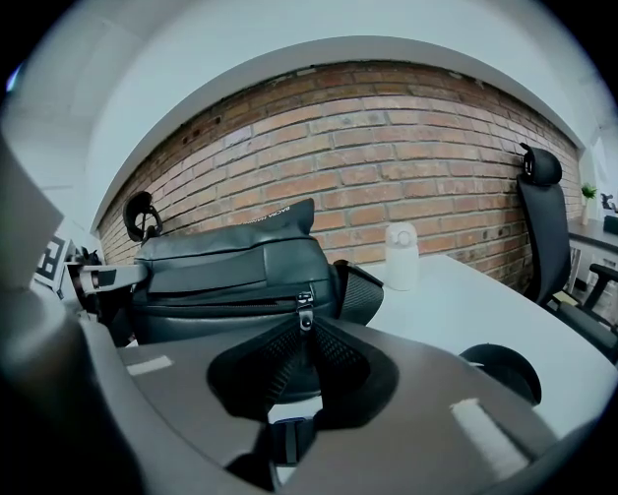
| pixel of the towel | Not in the image |
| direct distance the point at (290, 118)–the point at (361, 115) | 22 centimetres |
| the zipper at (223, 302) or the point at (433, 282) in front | The zipper at (223, 302) |
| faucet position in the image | No faucet in view |
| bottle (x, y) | (401, 254) |
